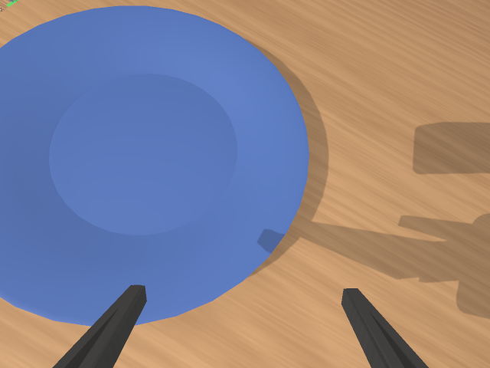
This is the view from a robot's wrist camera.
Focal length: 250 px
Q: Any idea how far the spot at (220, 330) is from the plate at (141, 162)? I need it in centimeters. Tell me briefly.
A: I'd say 11.2 cm.
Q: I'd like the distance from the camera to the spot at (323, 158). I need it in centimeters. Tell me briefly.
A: Its depth is about 19.1 cm.
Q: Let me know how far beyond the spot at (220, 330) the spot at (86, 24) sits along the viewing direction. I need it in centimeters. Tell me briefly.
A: About 3.2 cm further away.
